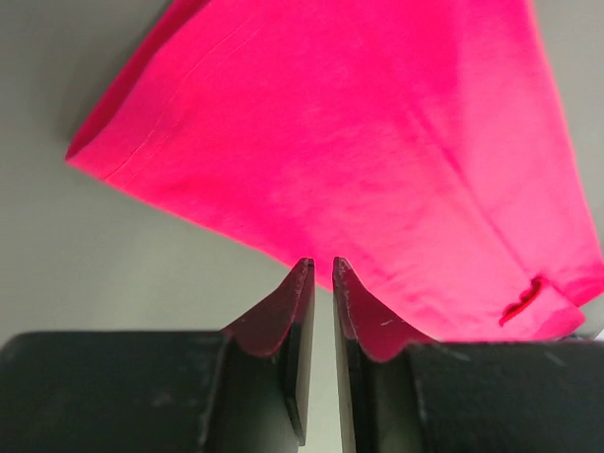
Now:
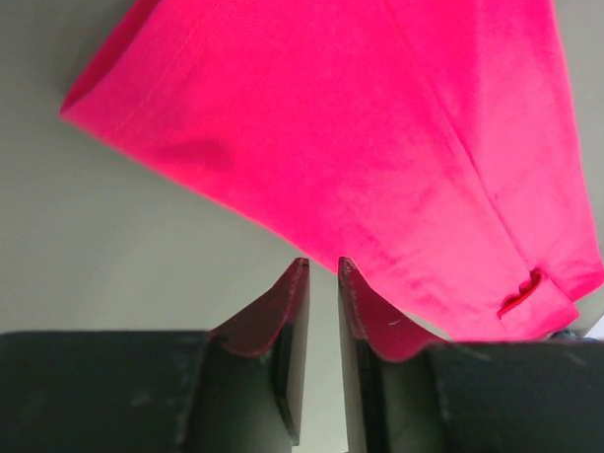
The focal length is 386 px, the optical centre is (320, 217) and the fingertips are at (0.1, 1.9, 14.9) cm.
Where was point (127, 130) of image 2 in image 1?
[126, 172]
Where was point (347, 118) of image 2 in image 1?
[336, 147]
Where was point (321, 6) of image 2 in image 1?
[306, 47]
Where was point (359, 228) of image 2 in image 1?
[353, 247]
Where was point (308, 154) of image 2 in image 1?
[300, 182]
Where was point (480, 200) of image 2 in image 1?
[474, 215]
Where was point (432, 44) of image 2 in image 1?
[417, 74]
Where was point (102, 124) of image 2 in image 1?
[104, 168]
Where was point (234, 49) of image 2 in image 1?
[225, 92]
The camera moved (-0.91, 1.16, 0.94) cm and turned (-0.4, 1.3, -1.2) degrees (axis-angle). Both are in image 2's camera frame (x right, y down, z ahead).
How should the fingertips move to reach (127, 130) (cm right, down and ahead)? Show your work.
In image 1: (126, 172)
Lens distortion: small
Without the rotation = (126, 172) rotated by (0.4, -1.3, 1.2) degrees = (116, 165)
Parallax in y = 165 - 130 = 35 px
Pixels from centre = 165 - 217 = -52 px
Depth = (focal length · move down - pixels from centre · move ahead) / parallax = (386 · 1.16 - (-52) · 0.94) / 35 = (447.76 - (-48.88)) / 35 = 496.64 / 35 = 14.2 cm
Right of the camera = (x - centre x) · depth / focal length = (127 - 320) · 14.2 / 386 = -7.1 cm
Down from the camera = (y - centre y) · depth / focal length = (130 - 217) · 14.2 / 386 = -3.2 cm
From the fingertips = (right, down, depth) - fingertips = (-7.1, -3.2, 14.2) - (0.1, 1.9, 14.9) = (-7.2, -5.1, -0.7) cm
If I closed now, would that point be between the fingertips? no
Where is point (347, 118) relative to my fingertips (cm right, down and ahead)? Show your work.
In image 1: (336, 147)
Lens distortion: small
Without the rotation = (336, 147) rotated by (0.4, -1.3, 1.2) degrees = (329, 145)
Parallax in y = 145 - 118 = 27 px
Pixels from centre = 145 - 217 = -72 px
Depth = (focal length · move down - pixels from centre · move ahead) / parallax = (386 · 1.16 - (-72) · 0.94) / 27 = (447.76 - (-67.68)) / 27 = 515.44 / 27 = 19.1 cm
Right of the camera = (x - centre x) · depth / focal length = (347 - 320) · 19.1 / 386 = 1.3 cm
Down from the camera = (y - centre y) · depth / focal length = (118 - 217) · 19.1 / 386 = -4.9 cm
From the fingertips = (right, down, depth) - fingertips = (1.3, -4.9, 19.1) - (0.1, 1.9, 14.9) = (1.2, -6.8, 4.2) cm
If I closed now, would that point be between the fingertips? no
